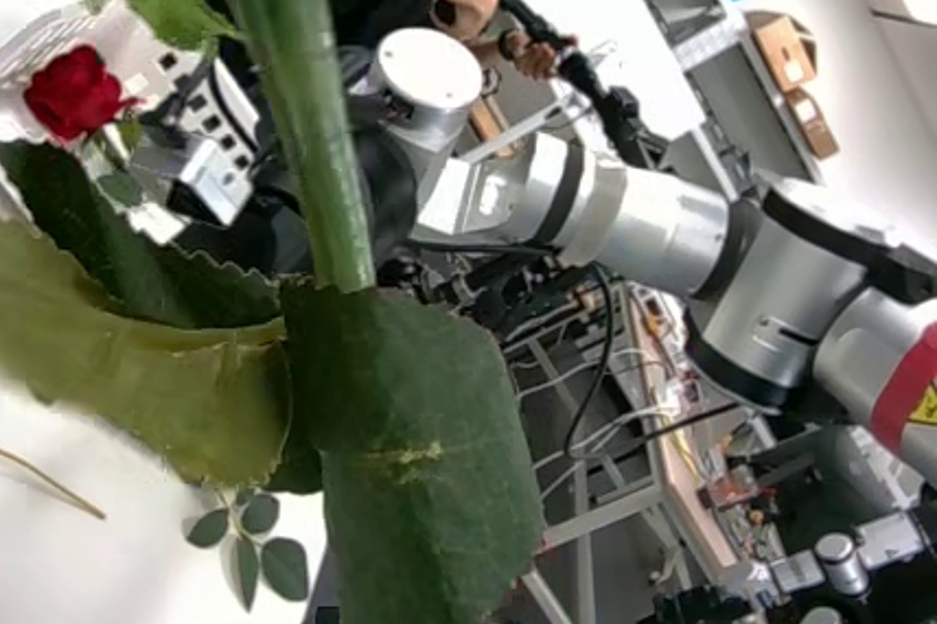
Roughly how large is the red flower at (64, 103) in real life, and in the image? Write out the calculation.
Actual size ≈ 6.7 cm
Opposite edges: (40, 121), (105, 73)
Size in pixels = sqrt((105 - 40)^2 + (121 - 73)^2) = 81 px
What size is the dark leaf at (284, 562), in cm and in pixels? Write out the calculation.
Actual size ≈ 4.7 cm
Opposite edges: (284, 539), (284, 598)
Size in pixels = 598 - 539 = 59 px
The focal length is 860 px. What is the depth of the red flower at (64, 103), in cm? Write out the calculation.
Distance = focal length * actual size / size in pixels = 860 * 6.7 / 81 = 71.1 cm
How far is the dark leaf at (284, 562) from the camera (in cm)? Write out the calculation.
Distance = focal length * actual size / size in pixels = 860 * 4.7 / 59 = 68.5 cm
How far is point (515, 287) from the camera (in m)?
1.130
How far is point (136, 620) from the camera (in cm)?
57.1
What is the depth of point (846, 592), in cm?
195.7
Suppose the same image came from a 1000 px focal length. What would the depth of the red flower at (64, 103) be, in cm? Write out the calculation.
Distance = focal length * actual size / size in pixels = 1000 * 6.7 / 81 = 82.7 cm
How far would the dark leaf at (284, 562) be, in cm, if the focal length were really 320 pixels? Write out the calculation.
Distance = focal length * actual size / size in pixels = 320 * 4.7 / 59 = 25.5 cm
